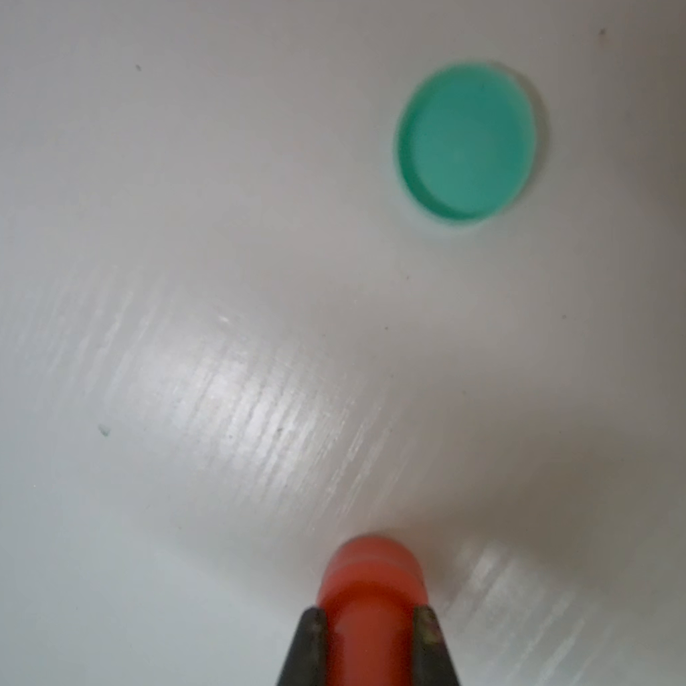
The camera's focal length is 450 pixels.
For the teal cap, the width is 0.028 m.
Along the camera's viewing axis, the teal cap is 0.089 m out.
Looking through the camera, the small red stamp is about 0.077 m away.
